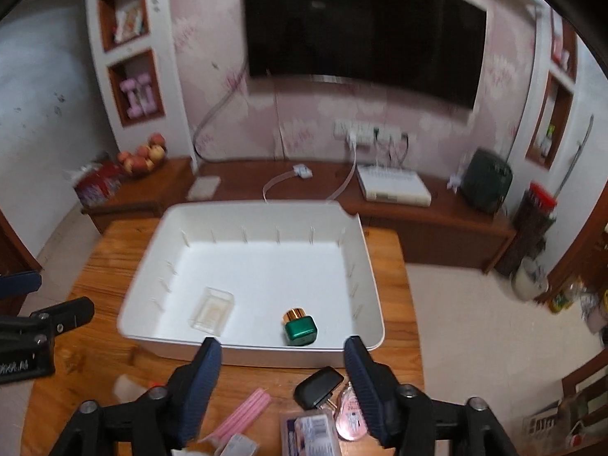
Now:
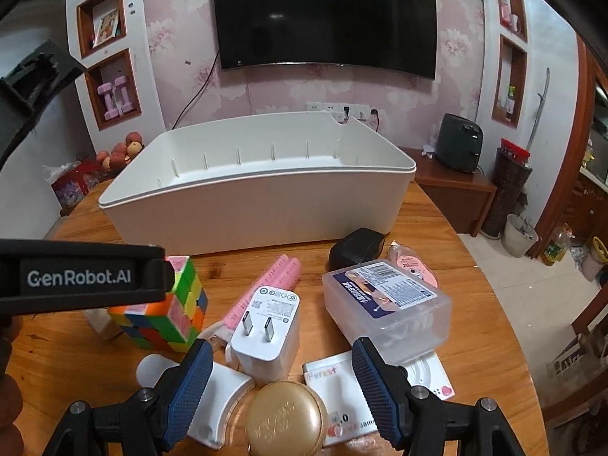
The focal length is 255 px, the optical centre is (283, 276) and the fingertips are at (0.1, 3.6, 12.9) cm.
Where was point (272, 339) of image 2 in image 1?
out of view
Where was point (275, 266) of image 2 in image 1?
[251, 398]
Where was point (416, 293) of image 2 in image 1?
out of view
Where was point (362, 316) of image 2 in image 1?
out of view
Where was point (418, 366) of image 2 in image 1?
out of view
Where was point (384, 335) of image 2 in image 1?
out of view
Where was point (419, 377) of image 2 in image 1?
out of view
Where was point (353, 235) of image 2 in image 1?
[318, 377]
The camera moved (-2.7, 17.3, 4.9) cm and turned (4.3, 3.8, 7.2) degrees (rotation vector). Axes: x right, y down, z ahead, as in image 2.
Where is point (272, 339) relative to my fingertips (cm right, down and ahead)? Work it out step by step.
Match in image 1: out of view, so can't triangulate
Estimated depth ≈ 12.8 cm
Right of the camera = (x - centre x) * depth / focal length = (272 - 283) * 12.8 / 255 = -0.6 cm
Down from the camera = (y - centre y) * depth / focal length = (339 - 276) * 12.8 / 255 = 3.2 cm
Offset = (right, down, depth) - fingertips = (-0.6, 3.2, 12.8) - (0.1, 3.6, 12.9) = (-0.7, -0.4, -0.1) cm
Between the fingers? yes
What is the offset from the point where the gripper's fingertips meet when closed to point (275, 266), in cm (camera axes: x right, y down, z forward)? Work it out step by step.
Match in image 1: (251, 398)
Lens distortion: too large to triangulate
Estimated depth ≈ 20.5 cm
Right of the camera = (x - centre x) * depth / focal length = (275 - 283) * 20.5 / 255 = -0.6 cm
Down from the camera = (y - centre y) * depth / focal length = (266 - 276) * 20.5 / 255 = -0.8 cm
Offset = (right, down, depth) - fingertips = (-0.6, -0.8, 20.5) - (0.1, 3.6, 12.9) = (-0.7, -4.4, 7.6) cm
Between the fingers? no
